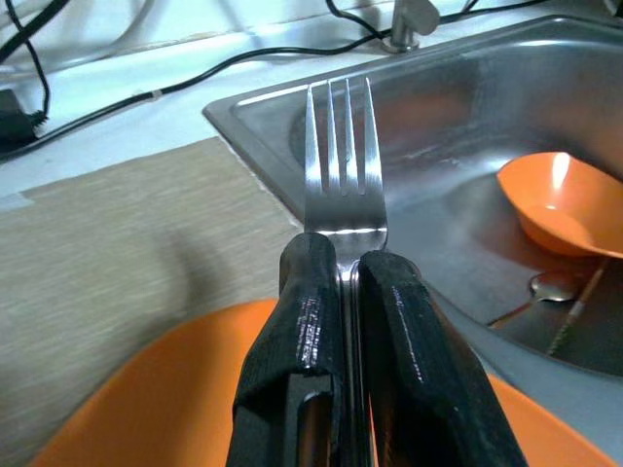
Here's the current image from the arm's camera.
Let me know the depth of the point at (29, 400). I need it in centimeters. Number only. 17.6
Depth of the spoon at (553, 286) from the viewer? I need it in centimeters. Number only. 44.1
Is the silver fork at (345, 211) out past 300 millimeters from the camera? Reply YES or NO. NO
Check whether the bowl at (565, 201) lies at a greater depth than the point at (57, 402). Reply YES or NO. YES
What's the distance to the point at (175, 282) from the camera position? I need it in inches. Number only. 8.8
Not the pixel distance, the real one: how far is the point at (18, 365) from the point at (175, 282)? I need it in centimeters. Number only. 8.0
